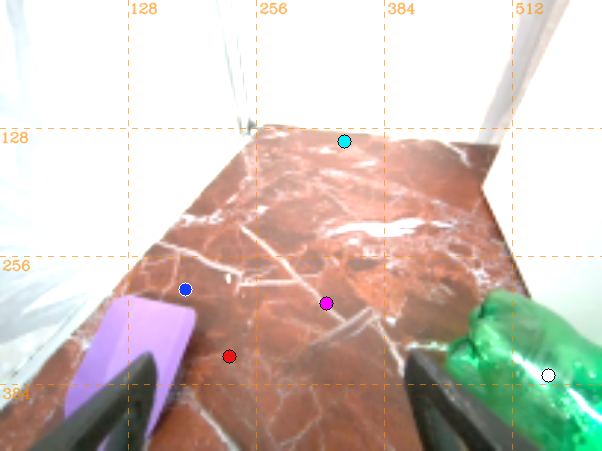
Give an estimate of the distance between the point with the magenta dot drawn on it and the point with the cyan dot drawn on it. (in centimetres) I'd say 25.3 centimeters.
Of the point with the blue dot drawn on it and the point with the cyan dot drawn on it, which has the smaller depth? The point with the blue dot drawn on it is in front.
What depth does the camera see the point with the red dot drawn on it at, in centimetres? Somewhere near 18.1 centimeters.
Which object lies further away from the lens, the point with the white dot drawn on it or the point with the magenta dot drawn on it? The point with the magenta dot drawn on it is more distant.
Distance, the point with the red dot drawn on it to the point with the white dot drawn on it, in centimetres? Best guess: 17.4 centimeters.
